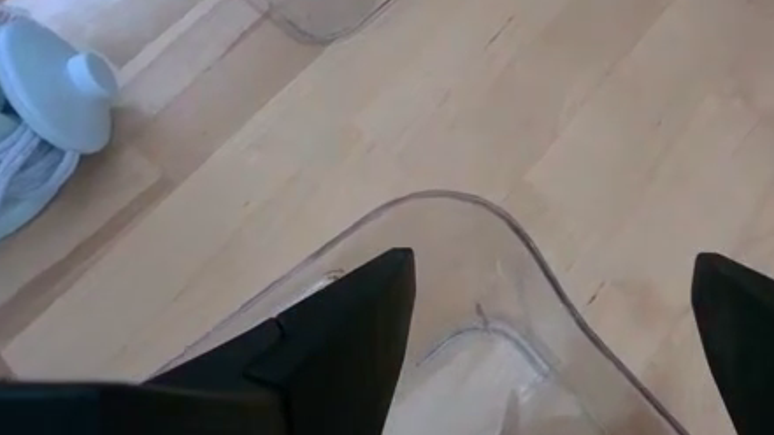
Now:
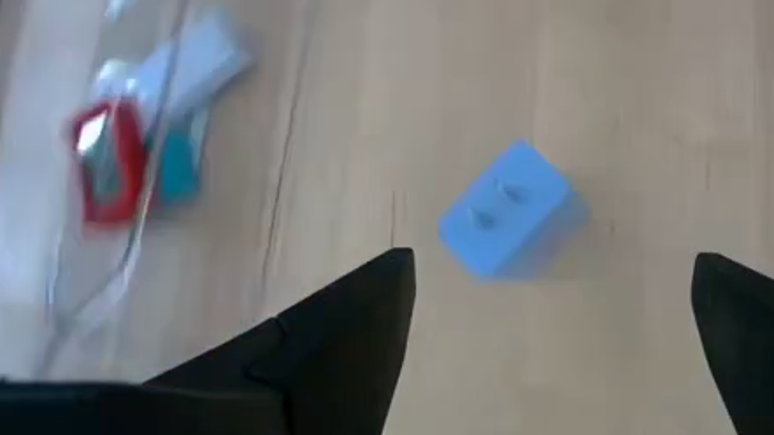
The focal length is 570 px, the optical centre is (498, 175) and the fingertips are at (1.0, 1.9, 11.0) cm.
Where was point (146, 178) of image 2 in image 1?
out of view
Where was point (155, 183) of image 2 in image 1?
out of view
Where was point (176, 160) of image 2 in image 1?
out of view
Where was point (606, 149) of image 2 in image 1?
[686, 74]
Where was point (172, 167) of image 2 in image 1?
out of view
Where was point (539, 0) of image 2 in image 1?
out of view
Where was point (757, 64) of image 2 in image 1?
out of view
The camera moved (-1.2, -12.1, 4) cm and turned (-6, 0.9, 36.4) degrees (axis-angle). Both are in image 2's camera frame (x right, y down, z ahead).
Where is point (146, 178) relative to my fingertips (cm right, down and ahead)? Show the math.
Same point in image 1: out of view, so can't triangulate
Depth by eye ~ 29.1 cm
Right of the camera ~ -18.2 cm
Down from the camera ~ 0.1 cm
Offset = (right, down, depth) - fingertips = (-18.2, 0.1, 29.1) - (1.0, 1.9, 11.0) = (-19.2, -1.8, 18.1) cm
Is that point where the fingertips would close? no
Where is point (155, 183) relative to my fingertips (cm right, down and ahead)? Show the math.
Same point in image 1: out of view, so can't triangulate
Depth by eye ~ 29.4 cm
Right of the camera ~ -17.9 cm
Down from the camera ~ 0.4 cm
Offset = (right, down, depth) - fingertips = (-17.9, 0.4, 29.4) - (1.0, 1.9, 11.0) = (-18.9, -1.5, 18.4) cm
Is that point where the fingertips would close? no
